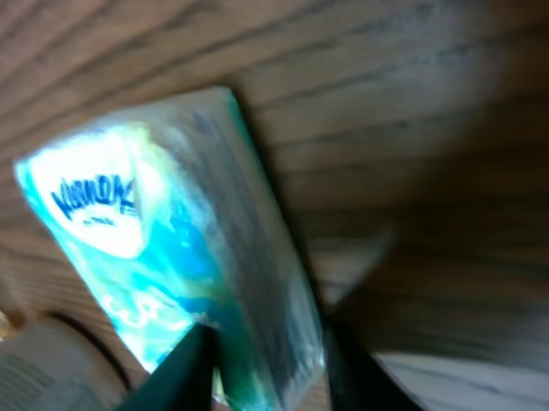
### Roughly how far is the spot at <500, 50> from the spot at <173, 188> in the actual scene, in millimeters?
Approximately 57 mm.

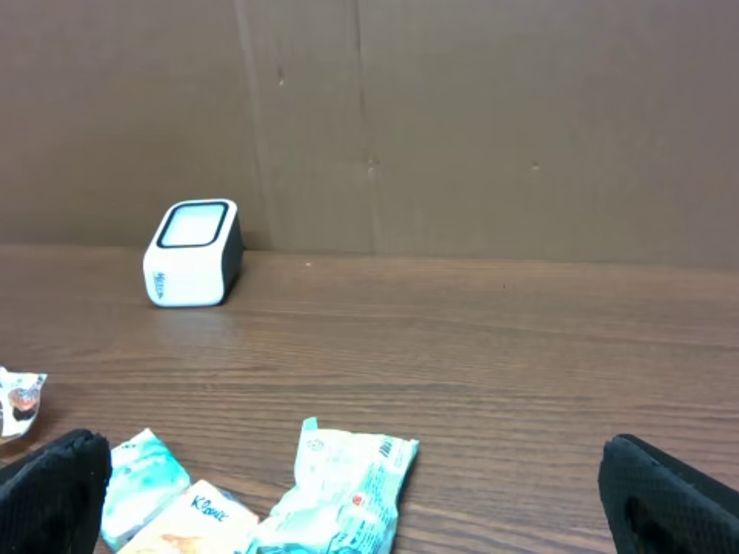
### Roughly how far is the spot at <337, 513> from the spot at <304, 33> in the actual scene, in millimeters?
Approximately 503 mm.

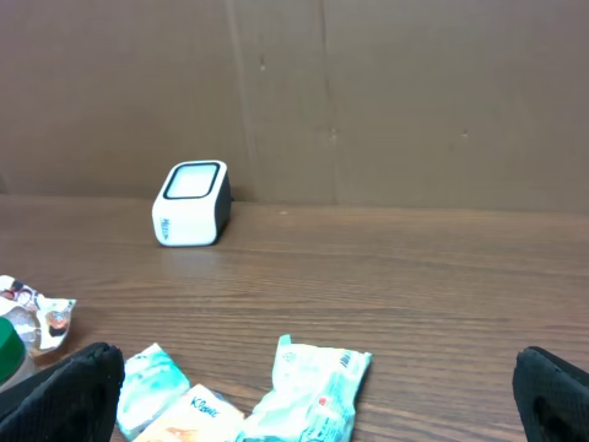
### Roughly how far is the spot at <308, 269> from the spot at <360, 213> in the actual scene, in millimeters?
Approximately 170 mm.

